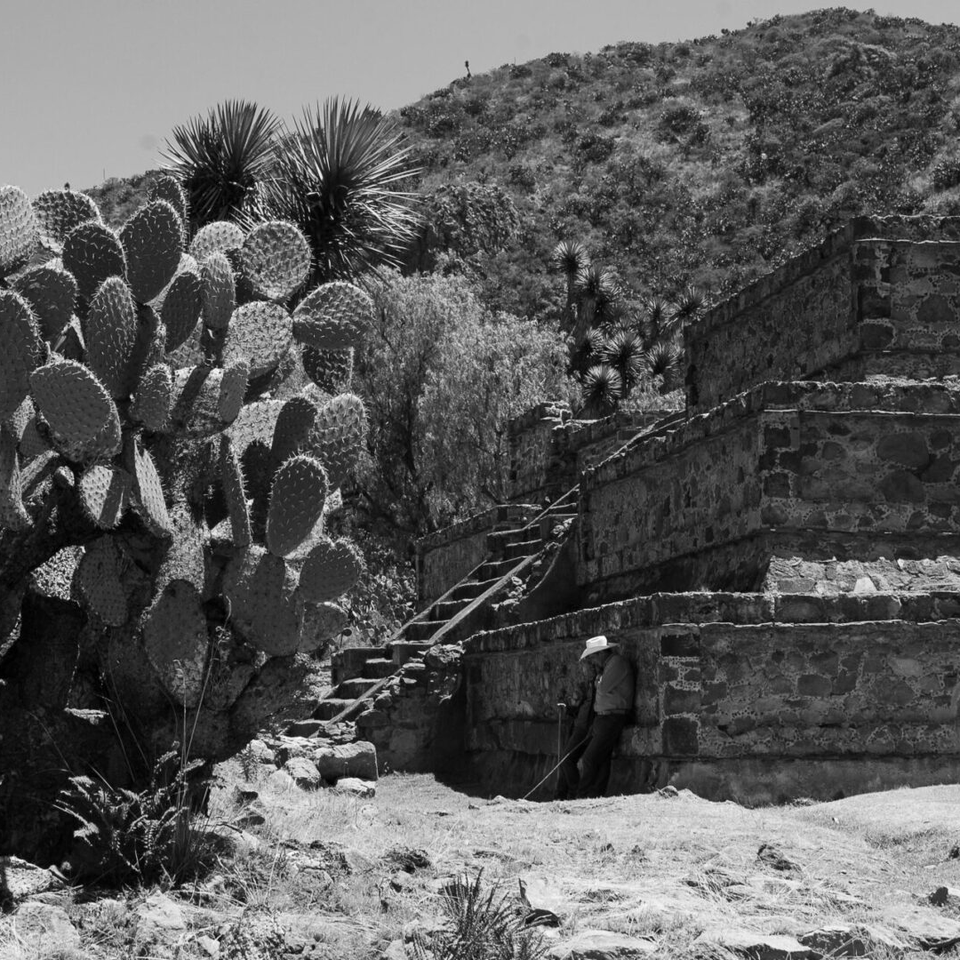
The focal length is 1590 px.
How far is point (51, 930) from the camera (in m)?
5.578
